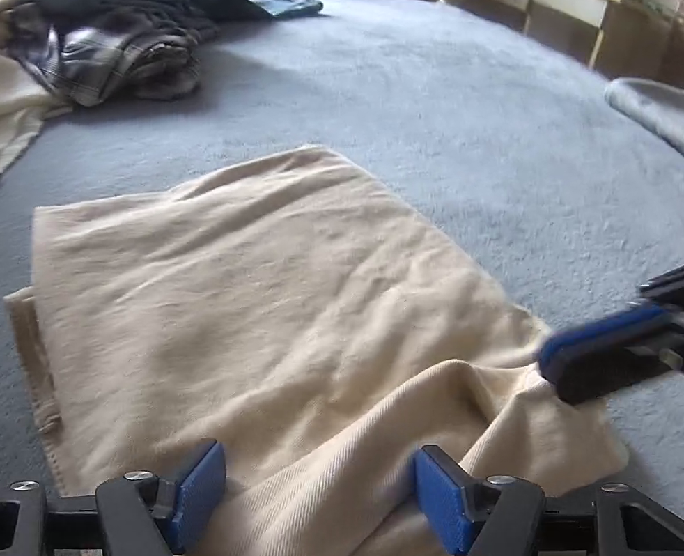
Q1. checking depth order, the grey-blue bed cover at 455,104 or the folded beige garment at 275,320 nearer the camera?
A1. folded beige garment

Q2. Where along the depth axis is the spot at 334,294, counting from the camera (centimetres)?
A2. 23.6

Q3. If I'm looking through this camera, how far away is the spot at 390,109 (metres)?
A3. 0.517

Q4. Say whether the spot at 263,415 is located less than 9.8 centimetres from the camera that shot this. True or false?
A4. False

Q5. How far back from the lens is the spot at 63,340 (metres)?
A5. 0.181

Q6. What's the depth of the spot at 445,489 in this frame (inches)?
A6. 4.3

